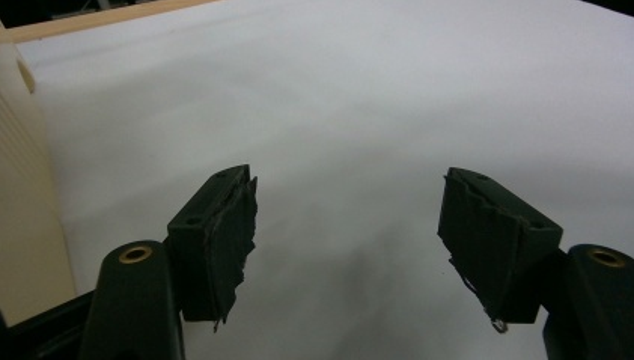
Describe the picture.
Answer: An open pair of dark gripper fingers hangs over a bare white surface, with a pale panel along the left side.
Does the camera see the point seen at x=24, y=202 from a shorter distance than the surface at x=541, y=118? (Y/N)
Answer: Y
how far is it the surface at x=97, y=154 to the point seen at x=24, y=202
Answer: 81 millimeters
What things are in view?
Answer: Two dark gripper fingers with ragged pads, a white surface, a cream-coloured panel at the left and a light wooden edge at the top left.
camera to the surface at x=621, y=145 distance pls
Answer: 247 millimeters
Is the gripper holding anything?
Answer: No, it's empty.
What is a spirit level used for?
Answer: It is used to check whether a surface is horizontal or vertical.
